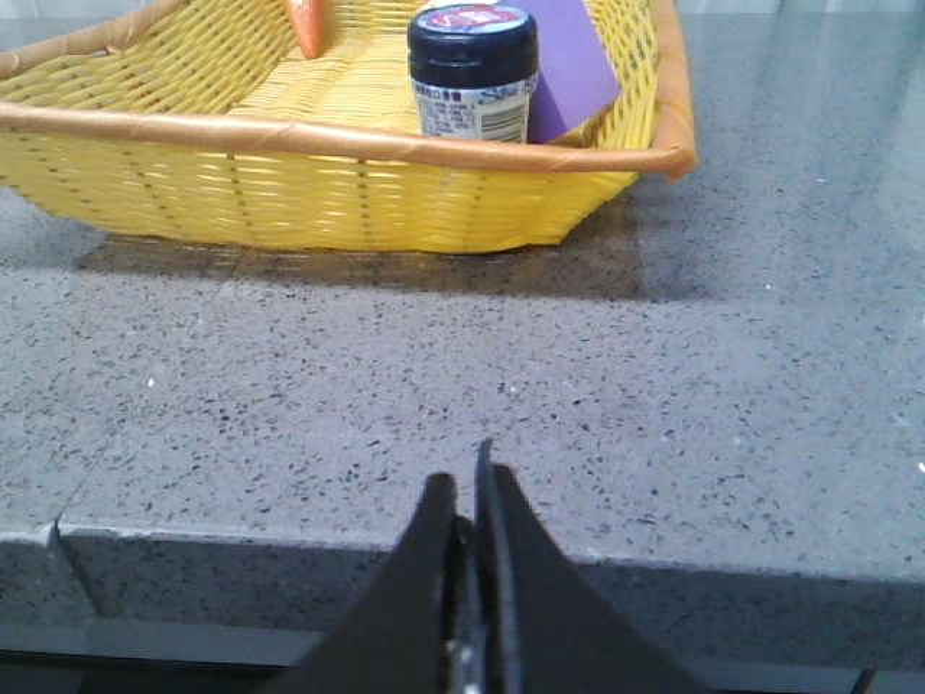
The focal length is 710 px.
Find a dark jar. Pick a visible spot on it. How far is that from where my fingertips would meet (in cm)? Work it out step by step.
Where the fingertips would meet: pixel (476, 525), depth: about 11.7 cm
Dark jar: pixel (473, 65), depth: about 24.8 cm
Forward = object depth - fingertip depth = 24.8 - 11.7 = 13.1 cm
Right of the fingertips: about 0.2 cm
Down from the fingertips: about -12.4 cm
Distance = sqrt(forward^2 + right^2 + down^2) = sqrt(13.1^2 + 0.2^2 + (-12.4)^2) = 18.0 cm
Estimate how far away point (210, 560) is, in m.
0.183
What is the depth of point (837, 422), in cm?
20.8
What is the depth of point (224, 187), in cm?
25.6
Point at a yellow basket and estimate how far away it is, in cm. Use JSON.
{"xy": [334, 190], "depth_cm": 25.1}
